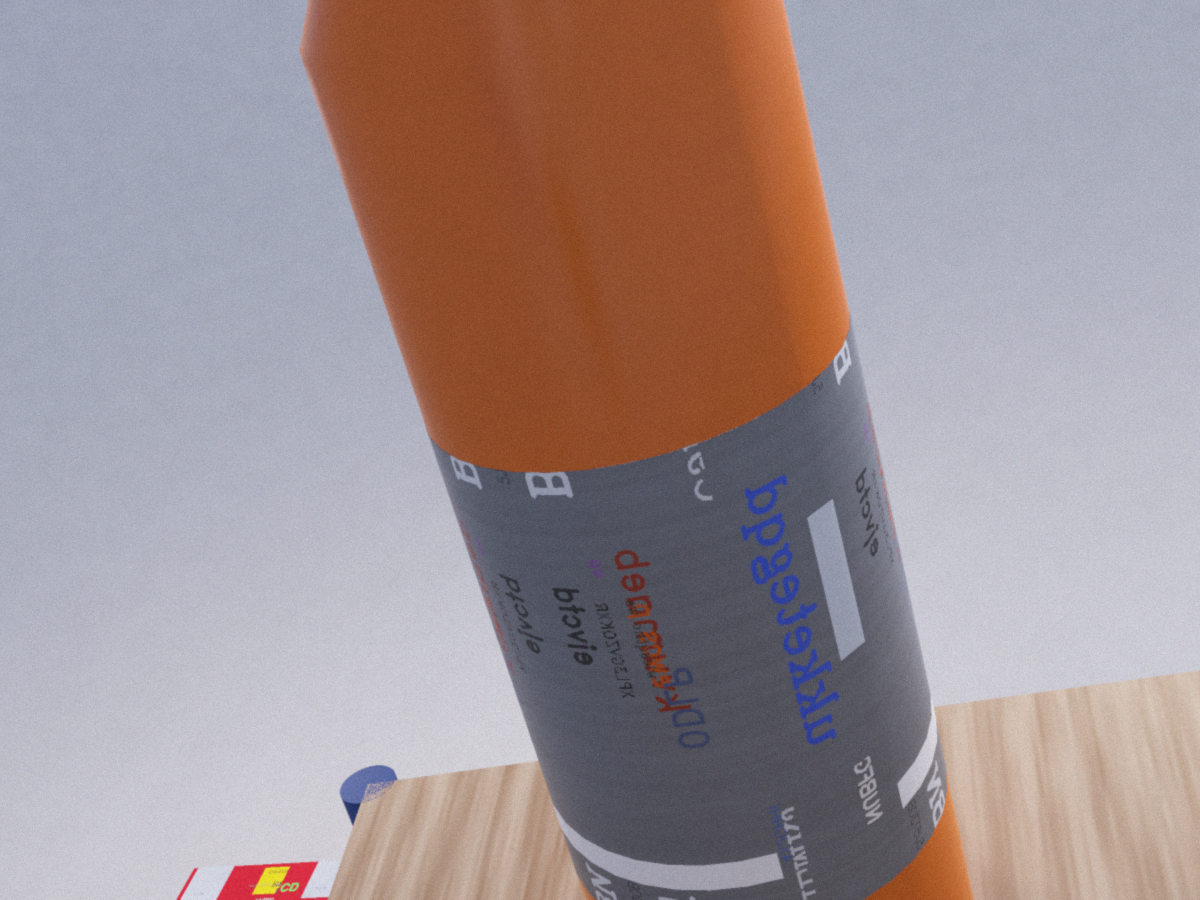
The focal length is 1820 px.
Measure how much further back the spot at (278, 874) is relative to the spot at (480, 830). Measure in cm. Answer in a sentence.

The spot at (278, 874) is farther from the camera than the spot at (480, 830) by 45.4 cm.

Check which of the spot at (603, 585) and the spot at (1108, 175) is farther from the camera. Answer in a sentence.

Comparing the spot at (603, 585) with the spot at (1108, 175), the object at greater depth is the spot at (1108, 175).

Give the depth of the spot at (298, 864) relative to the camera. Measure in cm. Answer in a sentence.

The spot at (298, 864) is at a depth of 95.7 cm.

